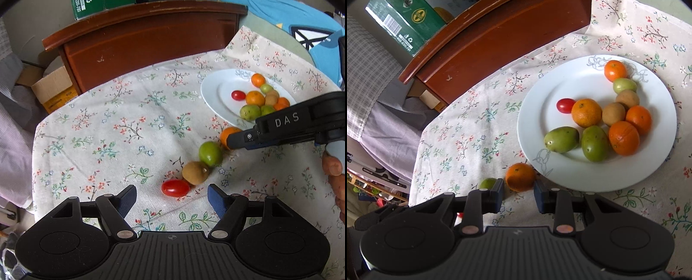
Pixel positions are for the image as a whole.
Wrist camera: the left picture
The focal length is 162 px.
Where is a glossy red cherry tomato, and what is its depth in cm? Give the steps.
Position in the image: (175, 188)
Opposite edges: (161, 188), (190, 188)
Apparent span = 190 - 161 = 29 px
Actual span ≈ 3.3 cm
Depth = focal length × actual span / apparent span = 162 × 3.3 / 29 = 18.4 cm
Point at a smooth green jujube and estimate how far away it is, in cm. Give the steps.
Position in the image: (210, 153)
Opposite edges: (210, 141), (210, 167)
Apparent span = 167 - 141 = 26 px
Actual span ≈ 3.1 cm
Depth = focal length × actual span / apparent span = 162 × 3.1 / 26 = 19.3 cm
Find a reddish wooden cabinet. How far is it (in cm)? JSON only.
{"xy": [140, 54], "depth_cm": 30.3}
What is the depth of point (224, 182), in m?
0.185
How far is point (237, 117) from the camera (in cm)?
23.3
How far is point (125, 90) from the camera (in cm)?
30.4
